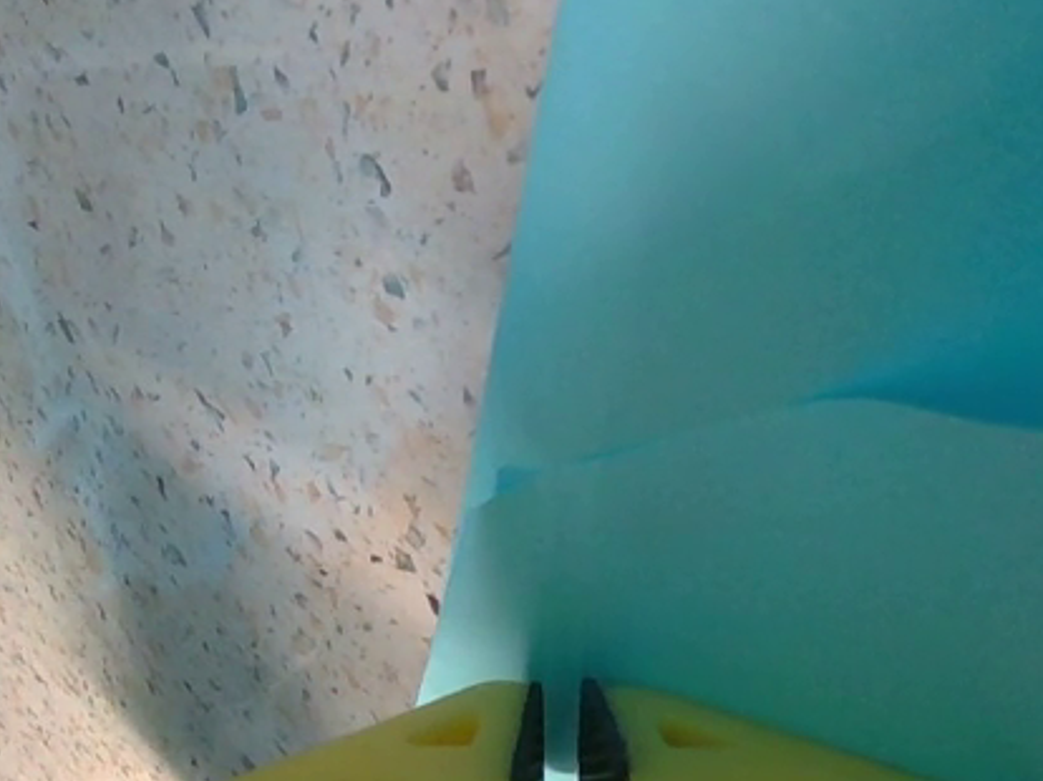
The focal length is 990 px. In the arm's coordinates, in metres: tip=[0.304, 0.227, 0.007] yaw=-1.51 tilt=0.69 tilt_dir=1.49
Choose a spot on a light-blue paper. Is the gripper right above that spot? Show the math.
Light-blue paper: pixel (918, 439)
Spot straight below the gripper: (573, 726)
Gap right in the picture: about 0.029 m
Gap up in the picture: about 0.039 m
Picture right, in the arm's axes = (cos(yaw), sin(yaw)) = (cos(-1.51), sin(-1.51)) = (0.061, -0.998)
Picture up, in the arm's axes = (-sin(yaw), cos(yaw)) = (0.998, 0.061)
Move = gap right * picture right + gap up * picture up = 0.029 * (0.061, -0.998) + 0.039 * (0.998, 0.061) = (0.041, -0.027) m
New position = tip + move = (0.304, 0.227) + (0.041, -0.027) = (0.345, 0.200) m
Length of the move = sqrt(0.041^2 + (-0.027)^2) = 0.049 m
Lined up (within 0.02 m)? 0.049 >= 0.02, so no
